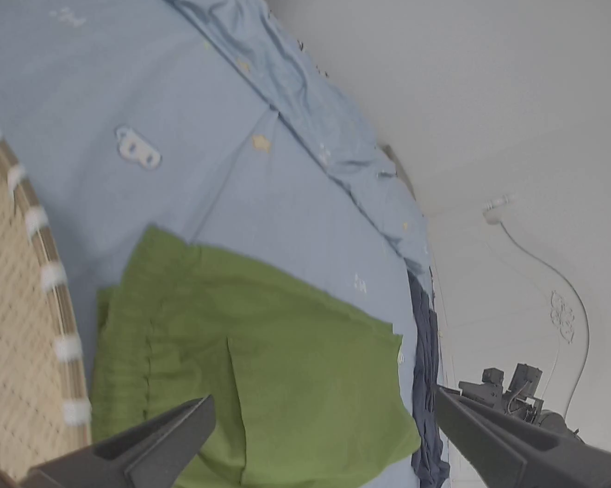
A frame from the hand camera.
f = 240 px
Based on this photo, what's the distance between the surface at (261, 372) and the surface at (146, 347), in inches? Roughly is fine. Best guess: 4 inches.
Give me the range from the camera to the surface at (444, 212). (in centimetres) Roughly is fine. It's about 132 centimetres away.
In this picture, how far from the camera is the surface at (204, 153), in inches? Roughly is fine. 10 inches or so.
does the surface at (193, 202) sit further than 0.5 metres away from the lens No
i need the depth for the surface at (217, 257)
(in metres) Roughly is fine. About 0.14 metres.
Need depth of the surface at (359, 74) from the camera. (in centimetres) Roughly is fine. It's 122 centimetres away.
